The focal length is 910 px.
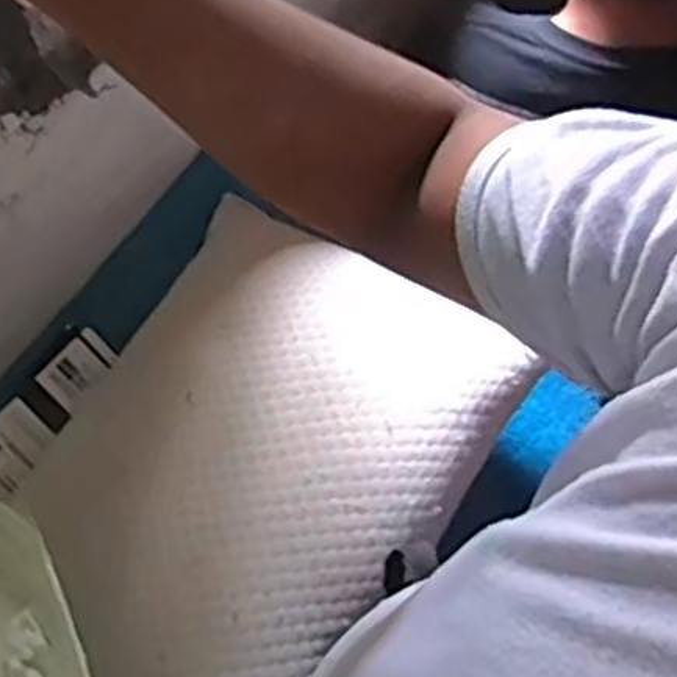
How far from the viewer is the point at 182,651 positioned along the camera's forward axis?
0.683 m

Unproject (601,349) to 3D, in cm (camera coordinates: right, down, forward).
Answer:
(8.8, 0.2, 33.6)

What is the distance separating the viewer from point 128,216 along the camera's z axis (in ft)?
2.930

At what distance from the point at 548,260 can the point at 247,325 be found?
19.96 inches

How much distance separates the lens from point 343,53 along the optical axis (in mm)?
400

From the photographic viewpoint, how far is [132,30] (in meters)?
0.371

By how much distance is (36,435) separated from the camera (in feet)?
2.932

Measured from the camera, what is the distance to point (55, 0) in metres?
0.355

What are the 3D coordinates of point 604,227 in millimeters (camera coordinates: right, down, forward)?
(86, -38, 319)

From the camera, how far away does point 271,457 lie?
739 millimetres

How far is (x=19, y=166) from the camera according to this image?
72.8 cm

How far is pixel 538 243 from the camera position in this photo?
0.338 meters

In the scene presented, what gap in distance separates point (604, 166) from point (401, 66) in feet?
0.407

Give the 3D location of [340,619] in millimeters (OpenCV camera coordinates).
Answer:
(-3, 214, 727)

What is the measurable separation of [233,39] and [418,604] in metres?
0.245
